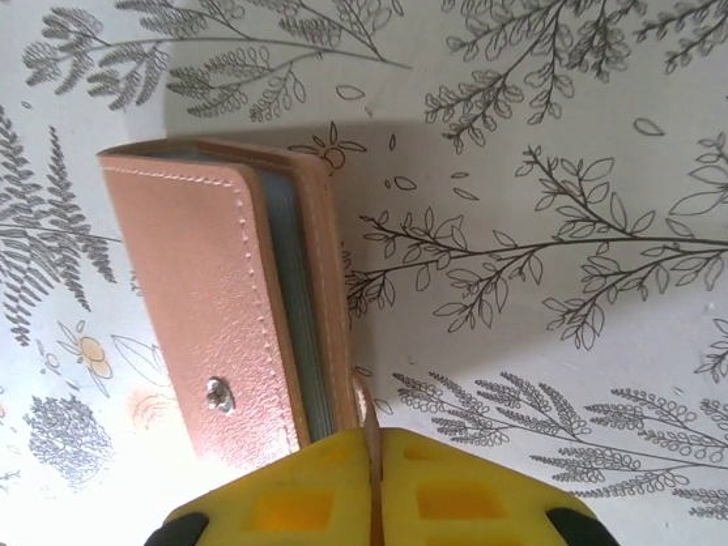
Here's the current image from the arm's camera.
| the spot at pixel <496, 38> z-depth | 10cm |
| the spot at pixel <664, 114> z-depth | 9cm |
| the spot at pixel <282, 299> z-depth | 9cm |
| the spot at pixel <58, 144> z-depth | 15cm |
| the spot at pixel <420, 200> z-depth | 12cm |
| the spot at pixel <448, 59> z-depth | 10cm |
